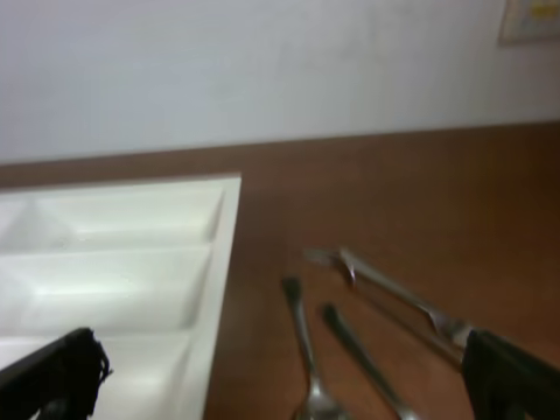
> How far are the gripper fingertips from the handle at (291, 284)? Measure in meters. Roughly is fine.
Roughly 0.29 meters.
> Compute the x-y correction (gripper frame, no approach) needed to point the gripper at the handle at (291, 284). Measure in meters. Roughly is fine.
Right by 0.01 meters; down by 0.16 meters.
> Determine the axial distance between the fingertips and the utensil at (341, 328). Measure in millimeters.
Roughly 191 millimeters.
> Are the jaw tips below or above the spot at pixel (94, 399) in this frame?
Above.
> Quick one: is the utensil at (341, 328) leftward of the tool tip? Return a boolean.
False
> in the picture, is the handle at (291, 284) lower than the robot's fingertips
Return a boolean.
False.
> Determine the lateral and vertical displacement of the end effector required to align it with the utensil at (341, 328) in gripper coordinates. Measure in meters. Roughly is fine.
Right by 0.05 meters; down by 0.17 meters.
